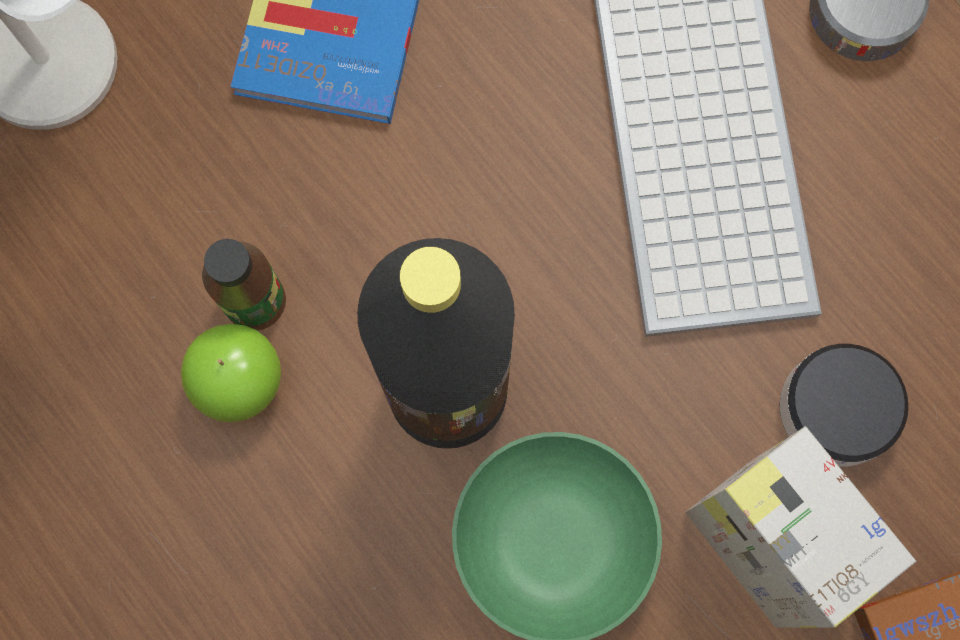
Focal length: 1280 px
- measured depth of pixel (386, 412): 93.6 cm
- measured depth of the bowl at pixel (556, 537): 91.0 cm
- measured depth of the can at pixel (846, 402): 90.1 cm
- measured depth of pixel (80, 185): 97.8 cm
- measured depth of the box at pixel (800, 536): 75.7 cm
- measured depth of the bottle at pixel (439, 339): 67.1 cm
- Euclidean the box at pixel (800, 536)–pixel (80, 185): 58.9 cm
